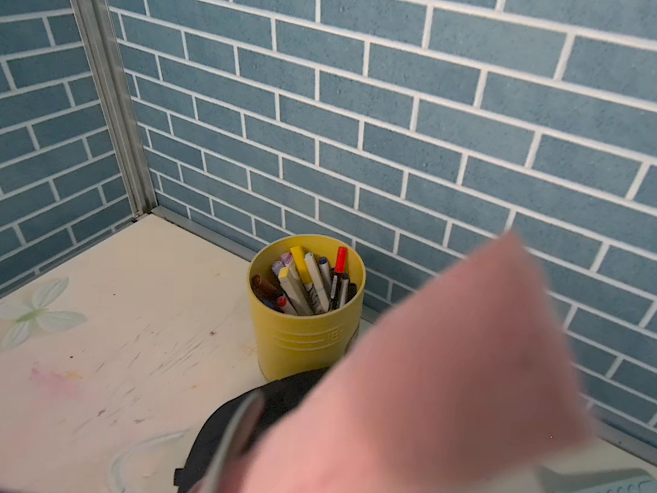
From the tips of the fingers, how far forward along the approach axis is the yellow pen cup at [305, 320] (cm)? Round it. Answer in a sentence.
The approach-axis offset between the TCP and the yellow pen cup at [305, 320] is 22 cm.
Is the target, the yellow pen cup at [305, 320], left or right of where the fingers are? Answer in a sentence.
Horizontally, the yellow pen cup at [305, 320] is offset from the gripper to the left.
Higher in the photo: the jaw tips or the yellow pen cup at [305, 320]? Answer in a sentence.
The yellow pen cup at [305, 320] is higher in the photo.
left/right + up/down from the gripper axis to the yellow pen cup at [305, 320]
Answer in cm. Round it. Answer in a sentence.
To line the gripper up with the yellow pen cup at [305, 320] in its own frame, it should move 6 cm to the left and 15 cm down.
